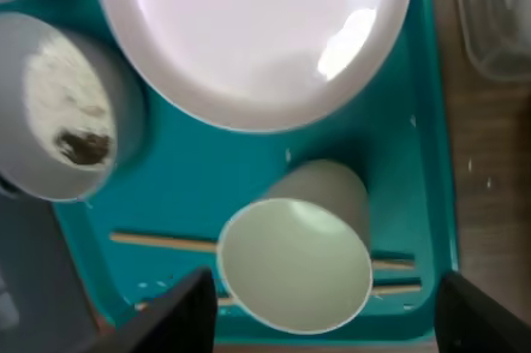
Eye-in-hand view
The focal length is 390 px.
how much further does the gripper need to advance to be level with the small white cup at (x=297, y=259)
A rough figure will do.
The small white cup at (x=297, y=259) lies ahead of the gripper tips, along the gripper axis, by 10 centimetres.
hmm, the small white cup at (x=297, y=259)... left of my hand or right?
With respect to the fingers, the small white cup at (x=297, y=259) is located on the left.
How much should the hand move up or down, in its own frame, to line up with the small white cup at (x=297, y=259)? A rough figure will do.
The up/down move of the end effector in its own frame that lines it up with the small white cup at (x=297, y=259) is 8 centimetres down.
